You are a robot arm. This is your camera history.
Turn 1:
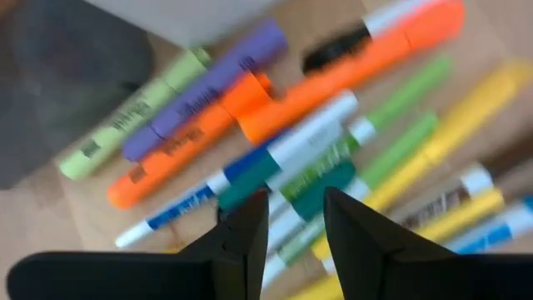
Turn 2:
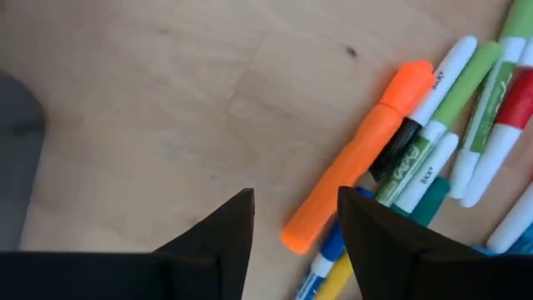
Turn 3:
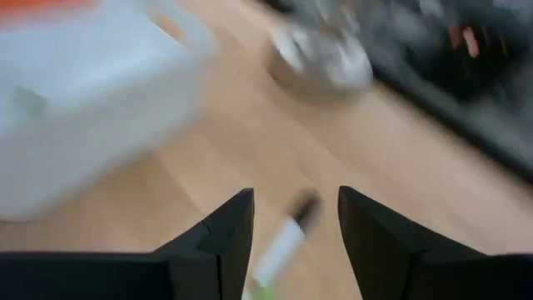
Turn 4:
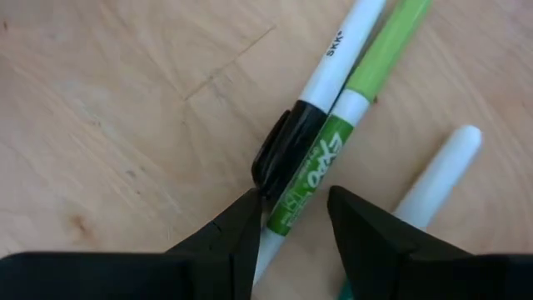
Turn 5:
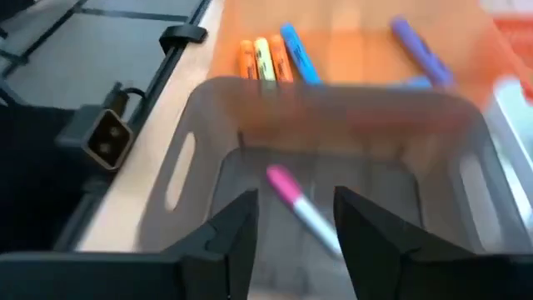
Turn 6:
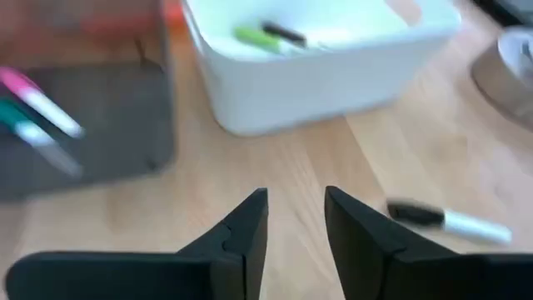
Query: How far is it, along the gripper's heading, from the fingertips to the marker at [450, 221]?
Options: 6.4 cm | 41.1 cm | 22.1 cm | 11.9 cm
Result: 6.4 cm
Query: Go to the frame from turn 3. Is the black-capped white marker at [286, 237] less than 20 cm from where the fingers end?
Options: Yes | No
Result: Yes
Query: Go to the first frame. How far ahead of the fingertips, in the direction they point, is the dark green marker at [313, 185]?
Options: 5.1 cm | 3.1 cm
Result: 3.1 cm
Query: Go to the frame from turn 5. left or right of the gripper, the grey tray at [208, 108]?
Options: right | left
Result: left
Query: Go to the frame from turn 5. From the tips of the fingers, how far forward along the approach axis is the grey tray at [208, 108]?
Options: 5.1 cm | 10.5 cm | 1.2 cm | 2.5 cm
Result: 10.5 cm
